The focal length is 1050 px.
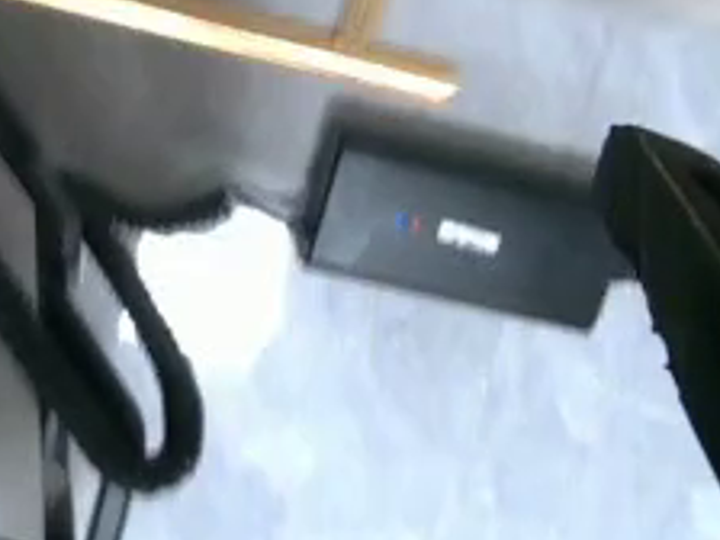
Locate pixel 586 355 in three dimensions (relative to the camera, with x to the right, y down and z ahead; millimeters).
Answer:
(160, 61, 841)

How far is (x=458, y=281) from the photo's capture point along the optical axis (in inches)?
30.07

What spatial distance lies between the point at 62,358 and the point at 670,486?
0.574m

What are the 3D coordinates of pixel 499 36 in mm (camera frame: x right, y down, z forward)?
(89, -156, 722)

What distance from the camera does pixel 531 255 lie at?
766 mm

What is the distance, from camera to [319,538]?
0.875m

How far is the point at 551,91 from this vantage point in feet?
2.439

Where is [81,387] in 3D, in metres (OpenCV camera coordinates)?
(-0.133, 0.057, 0.495)

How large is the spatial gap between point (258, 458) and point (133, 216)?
22.5 cm

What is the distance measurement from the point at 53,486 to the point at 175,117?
0.283 metres

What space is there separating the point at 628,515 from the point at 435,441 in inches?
6.76

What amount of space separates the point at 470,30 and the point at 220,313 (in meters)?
0.265

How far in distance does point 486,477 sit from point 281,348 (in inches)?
7.88

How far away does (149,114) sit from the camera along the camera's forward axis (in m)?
0.697

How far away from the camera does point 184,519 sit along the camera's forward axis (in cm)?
84.7

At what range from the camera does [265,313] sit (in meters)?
0.778

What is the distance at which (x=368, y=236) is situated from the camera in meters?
0.737

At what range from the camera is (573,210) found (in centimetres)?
76.0
